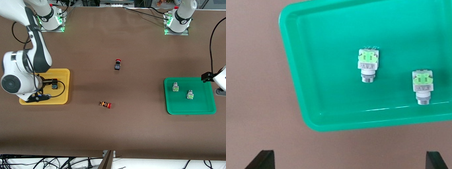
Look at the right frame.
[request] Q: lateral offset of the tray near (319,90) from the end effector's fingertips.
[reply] Left by 9.3 cm.
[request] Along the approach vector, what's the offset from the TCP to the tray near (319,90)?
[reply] 38.1 cm.
